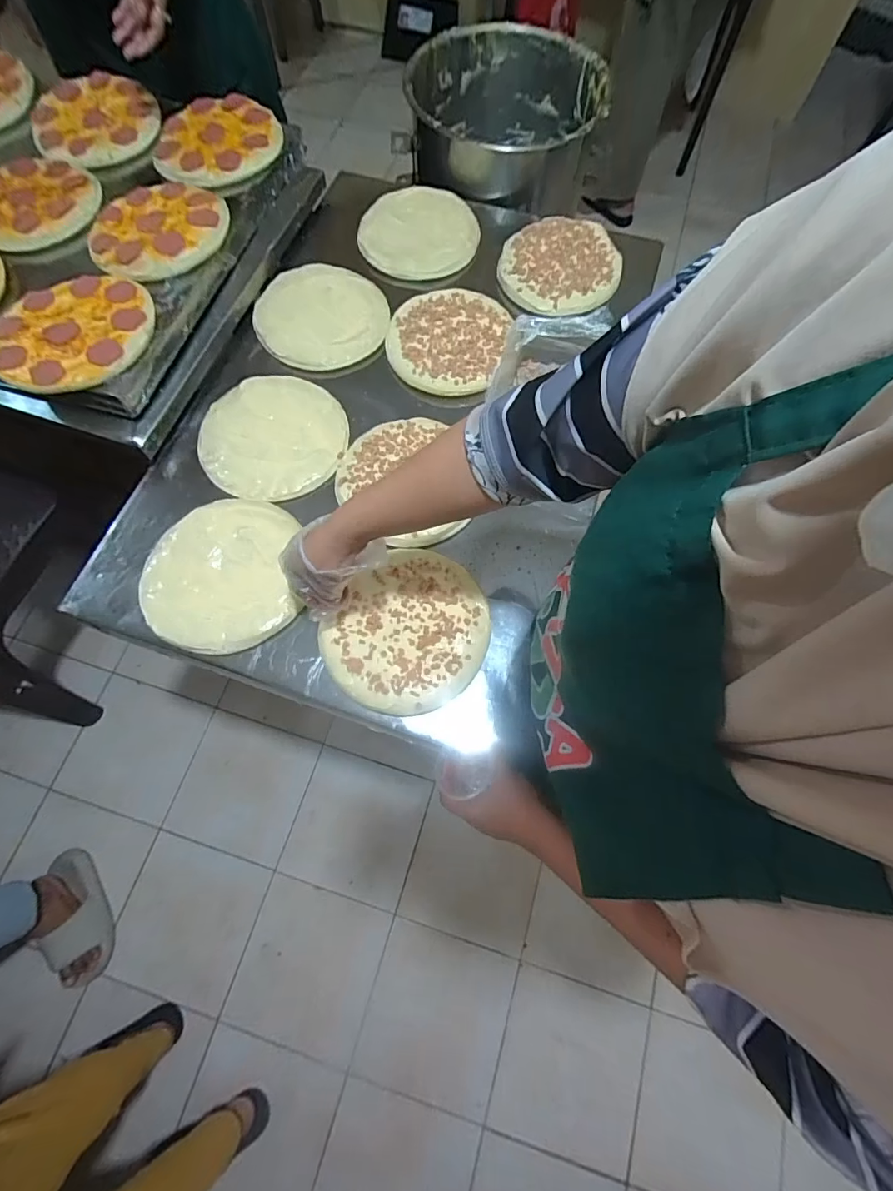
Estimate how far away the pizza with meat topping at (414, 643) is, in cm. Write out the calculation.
Edges: (317, 633), (490, 633)
Physical size ≈ 20.7 cm
Size in pixels = 490 - 317 = 173 px
Focal length ≈ 470 px
Distance = focal length · physical size / size in pixels = 470 · 20.7 / 173 = 56.2 cm
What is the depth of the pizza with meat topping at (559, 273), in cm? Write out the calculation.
Edges: (496, 269), (622, 268)
Physical size ≈ 20.7 cm
Size in pixels = √((622 - 496)² + (269 - 268)²) = 126 px
Distance = focal length · physical size / size in pixels = 470 · 20.7 / 126 = 77.2 cm
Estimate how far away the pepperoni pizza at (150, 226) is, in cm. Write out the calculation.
Edges: (88, 248), (230, 216)
Physical size ≈ 20.8 cm
Size in pixels = √((230 - 88)² + (248 - 216)²) = 146 px
Distance = focal length · physical size / size in pixels = 470 · 20.8 / 146 = 67.0 cm
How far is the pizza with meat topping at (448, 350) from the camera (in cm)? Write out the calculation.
Edges: (384, 343), (505, 343)
Physical size ≈ 18.7 cm
Size in pixels = 505 - 384 = 121 px
Distance = focal length · physical size / size in pixels = 470 · 18.7 / 121 = 72.6 cm
